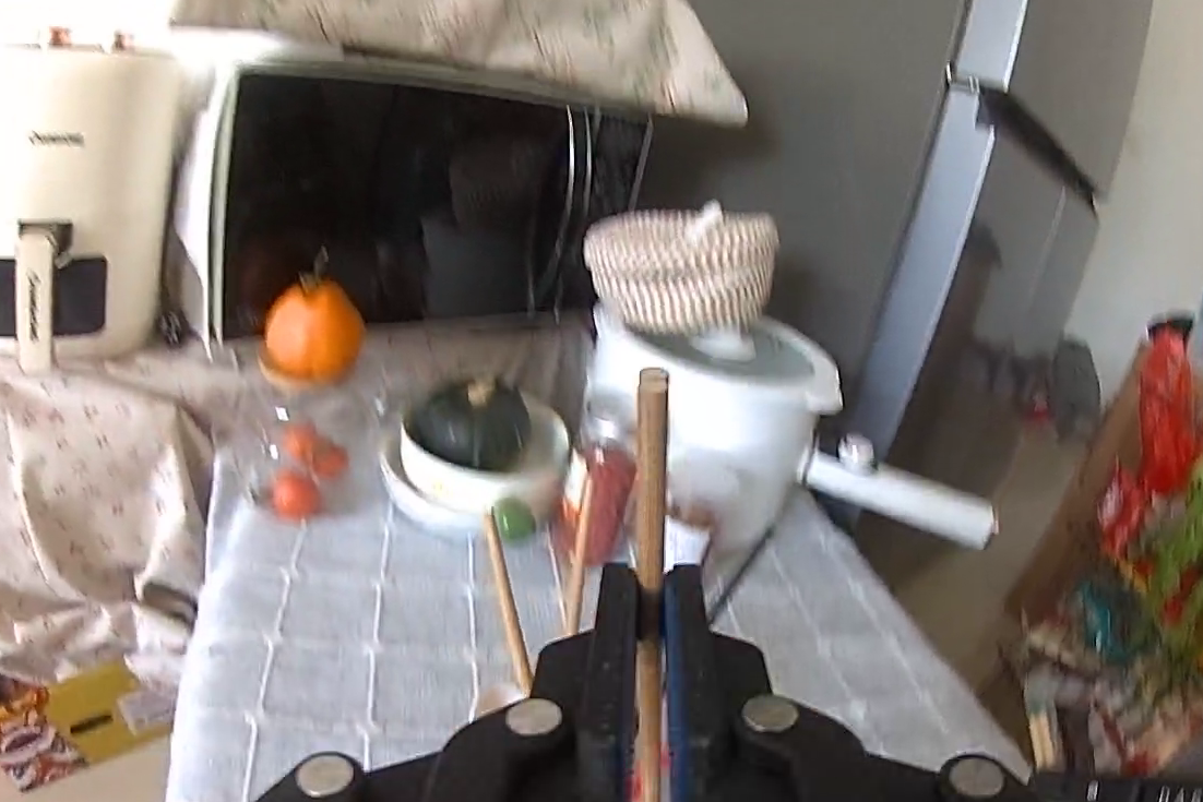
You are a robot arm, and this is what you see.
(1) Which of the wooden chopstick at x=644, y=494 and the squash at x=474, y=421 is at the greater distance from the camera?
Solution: The squash is further away.
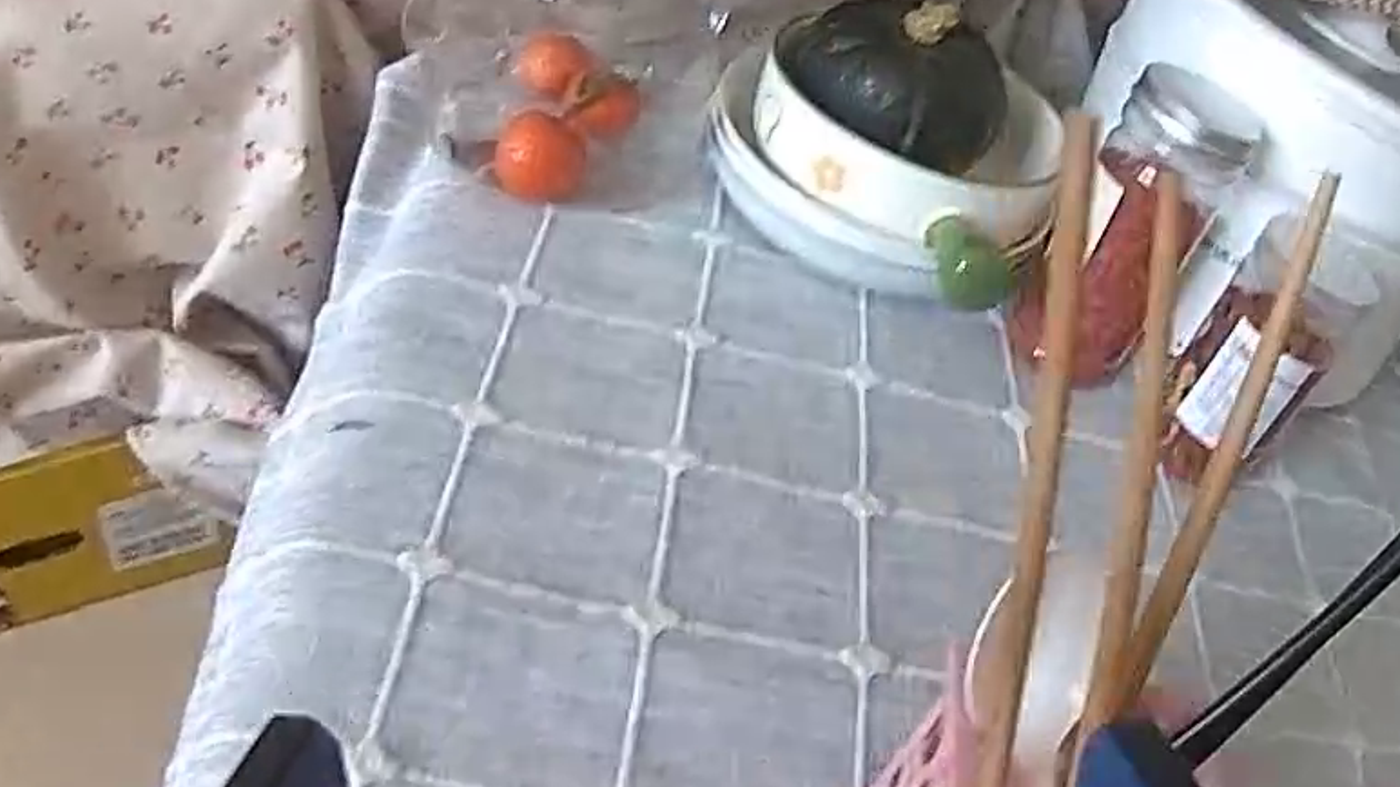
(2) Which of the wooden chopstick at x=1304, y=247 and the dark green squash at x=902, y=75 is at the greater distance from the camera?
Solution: The dark green squash is further away.
